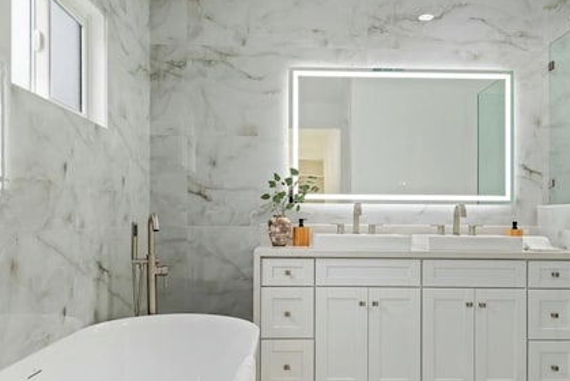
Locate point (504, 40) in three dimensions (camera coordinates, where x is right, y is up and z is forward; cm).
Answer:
(143, 98, 344)

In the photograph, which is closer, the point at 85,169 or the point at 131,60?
the point at 85,169

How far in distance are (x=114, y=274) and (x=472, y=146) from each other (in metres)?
2.37

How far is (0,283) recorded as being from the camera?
1.60 m

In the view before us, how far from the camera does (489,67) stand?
344 cm

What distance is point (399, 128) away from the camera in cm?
341

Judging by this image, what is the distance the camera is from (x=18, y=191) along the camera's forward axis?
5.67 feet

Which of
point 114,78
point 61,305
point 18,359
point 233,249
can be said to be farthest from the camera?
point 233,249

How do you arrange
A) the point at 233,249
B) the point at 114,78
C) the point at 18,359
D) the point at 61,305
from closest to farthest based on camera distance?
the point at 18,359, the point at 61,305, the point at 114,78, the point at 233,249

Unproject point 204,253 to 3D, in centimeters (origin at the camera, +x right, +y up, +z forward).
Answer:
(-52, -41, 333)

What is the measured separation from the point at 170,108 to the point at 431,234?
1.88 metres

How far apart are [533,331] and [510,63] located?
68.1 inches

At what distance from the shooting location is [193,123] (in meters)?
3.39

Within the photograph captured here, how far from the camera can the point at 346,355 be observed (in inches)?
110

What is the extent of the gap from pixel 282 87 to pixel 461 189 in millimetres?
1357

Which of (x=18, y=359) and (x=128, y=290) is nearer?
(x=18, y=359)

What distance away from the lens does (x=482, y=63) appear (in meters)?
3.44

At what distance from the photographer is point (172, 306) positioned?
331cm

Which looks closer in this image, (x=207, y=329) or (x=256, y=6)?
(x=207, y=329)

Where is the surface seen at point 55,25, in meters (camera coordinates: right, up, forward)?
(-1.04, 0.74, 2.36)

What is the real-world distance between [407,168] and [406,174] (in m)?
0.05

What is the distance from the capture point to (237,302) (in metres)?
3.32

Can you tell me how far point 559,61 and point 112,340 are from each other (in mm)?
3017
